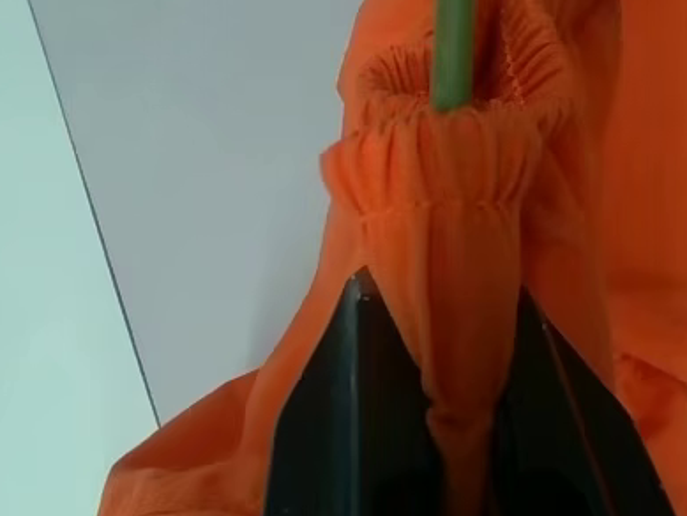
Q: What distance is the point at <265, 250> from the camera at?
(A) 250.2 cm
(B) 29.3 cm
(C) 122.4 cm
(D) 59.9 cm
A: (B)
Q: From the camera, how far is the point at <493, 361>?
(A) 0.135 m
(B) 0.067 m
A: (B)
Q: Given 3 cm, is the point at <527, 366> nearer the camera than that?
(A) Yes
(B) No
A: (B)
